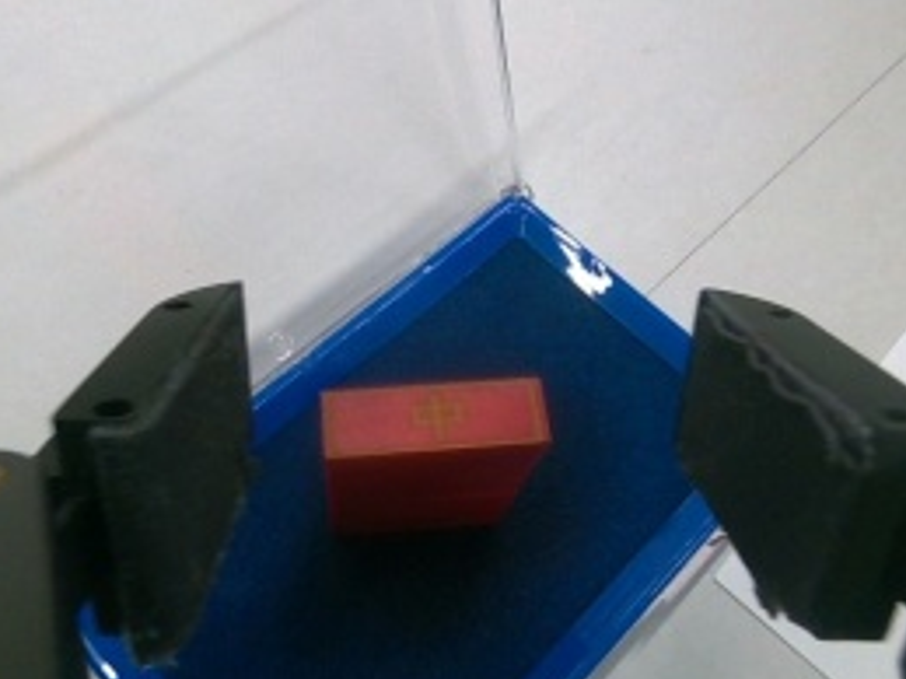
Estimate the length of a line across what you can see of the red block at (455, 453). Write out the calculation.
Real size ≈ 3.0 cm
Edges: (325, 463), (548, 446)
Size in pixels = √((548 - 325)² + (463 - 446)²) = 224 px
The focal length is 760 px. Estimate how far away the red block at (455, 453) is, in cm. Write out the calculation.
Depth = focal length × real size / size in pixels = 760 × 3.0 / 224 = 10.2 cm
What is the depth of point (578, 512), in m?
0.148
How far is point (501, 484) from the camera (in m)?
0.123
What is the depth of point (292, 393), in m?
0.153
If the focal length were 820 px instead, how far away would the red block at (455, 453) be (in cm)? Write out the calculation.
Depth = focal length × real size / size in pixels = 820 × 3.0 / 224 = 11.0 cm
